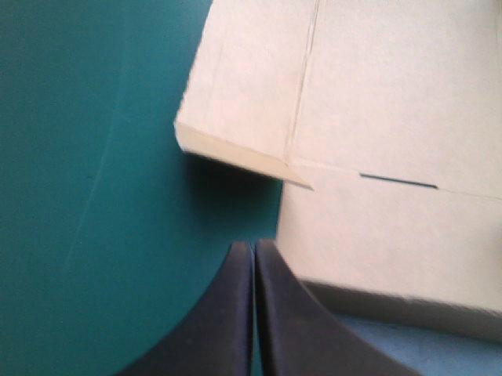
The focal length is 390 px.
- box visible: Yes.
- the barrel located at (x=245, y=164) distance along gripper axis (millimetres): Not in the image.
